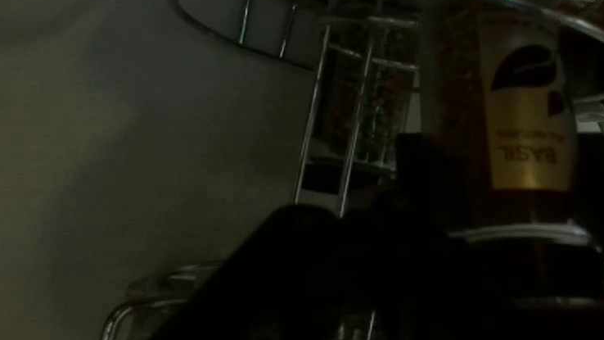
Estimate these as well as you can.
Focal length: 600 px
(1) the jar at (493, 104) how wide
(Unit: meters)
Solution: Approximately 0.039 meters
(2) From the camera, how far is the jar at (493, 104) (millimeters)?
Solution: Approximately 150 millimeters
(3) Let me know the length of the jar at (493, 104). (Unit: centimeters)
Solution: Approximately 5.7 centimeters
